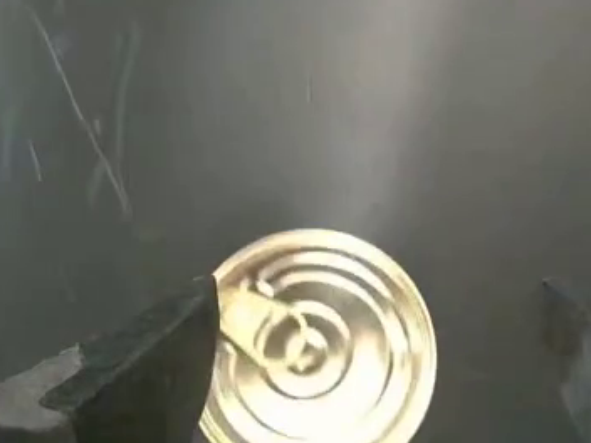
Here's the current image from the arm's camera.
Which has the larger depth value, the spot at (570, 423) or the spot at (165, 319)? The spot at (570, 423)
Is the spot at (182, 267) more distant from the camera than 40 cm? No
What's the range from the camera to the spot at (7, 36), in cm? About 22.5 cm
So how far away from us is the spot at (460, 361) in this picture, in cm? About 22.2 cm
